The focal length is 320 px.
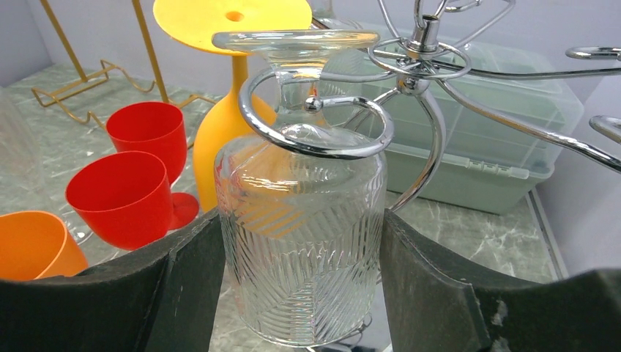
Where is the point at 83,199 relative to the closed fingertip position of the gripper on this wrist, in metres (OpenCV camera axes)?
(-0.219, 0.005, 0.155)

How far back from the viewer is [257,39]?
94 mm

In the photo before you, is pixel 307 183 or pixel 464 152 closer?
pixel 307 183

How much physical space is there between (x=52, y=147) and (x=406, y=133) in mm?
620

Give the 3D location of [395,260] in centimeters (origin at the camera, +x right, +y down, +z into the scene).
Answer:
(2.7, 2.9, 10.8)

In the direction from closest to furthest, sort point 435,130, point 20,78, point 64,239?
1. point 435,130
2. point 64,239
3. point 20,78

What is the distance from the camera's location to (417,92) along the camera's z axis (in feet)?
0.63

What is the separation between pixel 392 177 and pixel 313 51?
438mm

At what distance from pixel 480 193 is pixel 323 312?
1.492 ft

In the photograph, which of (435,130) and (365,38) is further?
(435,130)

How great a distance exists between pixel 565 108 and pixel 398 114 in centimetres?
20.9

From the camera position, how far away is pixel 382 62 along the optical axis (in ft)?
0.59

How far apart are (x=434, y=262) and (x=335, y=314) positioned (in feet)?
0.18

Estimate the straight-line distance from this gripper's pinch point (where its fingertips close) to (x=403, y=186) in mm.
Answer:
410

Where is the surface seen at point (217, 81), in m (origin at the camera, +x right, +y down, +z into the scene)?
(-0.228, -0.214, 0.728)

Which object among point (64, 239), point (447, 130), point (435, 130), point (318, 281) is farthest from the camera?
point (447, 130)

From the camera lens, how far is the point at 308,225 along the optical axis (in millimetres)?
106

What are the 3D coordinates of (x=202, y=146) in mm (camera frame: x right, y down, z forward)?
(-81, -20, 226)

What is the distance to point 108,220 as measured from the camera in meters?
0.28

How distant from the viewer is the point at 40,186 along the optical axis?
1.637ft

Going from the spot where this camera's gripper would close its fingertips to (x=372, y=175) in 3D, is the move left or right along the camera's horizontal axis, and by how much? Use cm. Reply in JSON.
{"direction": "right", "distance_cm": 2.5}

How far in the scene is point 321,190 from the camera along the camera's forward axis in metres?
0.10

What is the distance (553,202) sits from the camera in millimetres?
582

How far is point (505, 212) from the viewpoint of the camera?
524 mm

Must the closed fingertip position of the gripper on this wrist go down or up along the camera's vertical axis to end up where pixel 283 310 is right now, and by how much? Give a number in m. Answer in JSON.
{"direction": "down", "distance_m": 0.033}

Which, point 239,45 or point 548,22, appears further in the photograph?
point 548,22
